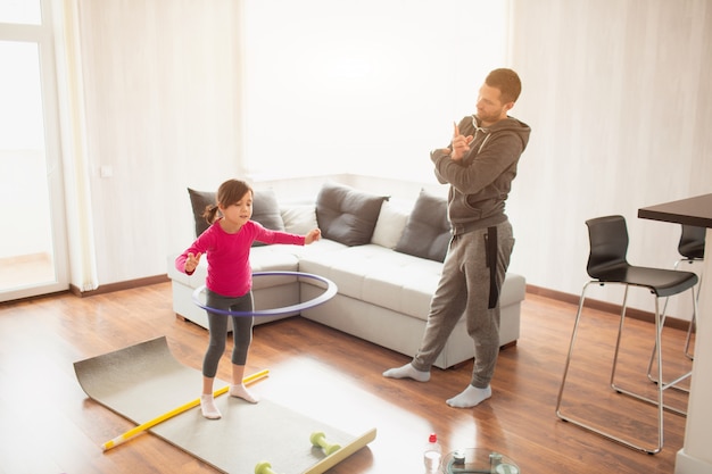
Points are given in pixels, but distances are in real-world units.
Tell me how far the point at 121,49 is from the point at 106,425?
3.32 meters

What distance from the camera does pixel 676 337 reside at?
4840 millimetres

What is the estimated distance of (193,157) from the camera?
617cm

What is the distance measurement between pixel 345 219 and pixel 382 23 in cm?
220

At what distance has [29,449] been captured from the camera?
322 cm

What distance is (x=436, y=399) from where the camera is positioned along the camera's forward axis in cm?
379

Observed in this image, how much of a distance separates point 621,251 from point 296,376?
1.94m

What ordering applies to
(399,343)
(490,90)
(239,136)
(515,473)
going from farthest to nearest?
(239,136) > (399,343) > (490,90) > (515,473)

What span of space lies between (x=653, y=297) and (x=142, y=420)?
3624 mm

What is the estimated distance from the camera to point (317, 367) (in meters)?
4.23

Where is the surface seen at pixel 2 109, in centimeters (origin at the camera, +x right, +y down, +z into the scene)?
(-271, -98, 534)

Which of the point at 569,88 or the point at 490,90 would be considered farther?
the point at 569,88

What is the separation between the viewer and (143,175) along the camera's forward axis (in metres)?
5.89

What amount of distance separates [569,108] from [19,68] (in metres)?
4.27

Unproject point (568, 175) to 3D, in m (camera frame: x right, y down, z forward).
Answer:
(1.67, -0.48, 5.50)

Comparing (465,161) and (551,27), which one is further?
(551,27)

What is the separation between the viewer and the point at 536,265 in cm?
579

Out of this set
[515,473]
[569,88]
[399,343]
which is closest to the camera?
[515,473]

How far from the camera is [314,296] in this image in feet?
16.5

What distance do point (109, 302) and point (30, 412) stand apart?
1.95m

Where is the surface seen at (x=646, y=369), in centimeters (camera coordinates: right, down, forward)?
(178, 81, 425)

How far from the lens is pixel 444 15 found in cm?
600
